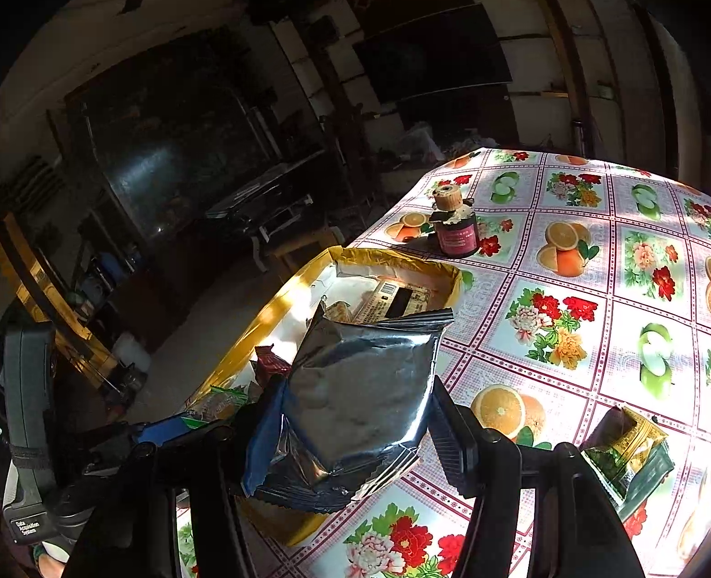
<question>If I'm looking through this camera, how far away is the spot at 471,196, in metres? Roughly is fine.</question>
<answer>approximately 0.44 m</answer>
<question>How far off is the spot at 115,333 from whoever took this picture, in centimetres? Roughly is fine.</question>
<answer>approximately 197 cm</answer>
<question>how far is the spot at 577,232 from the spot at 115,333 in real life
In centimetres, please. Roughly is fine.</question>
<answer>approximately 319 cm</answer>
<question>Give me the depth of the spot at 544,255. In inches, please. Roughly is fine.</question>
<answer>approximately 11 in</answer>
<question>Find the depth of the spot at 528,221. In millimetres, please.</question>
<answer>approximately 323 mm</answer>
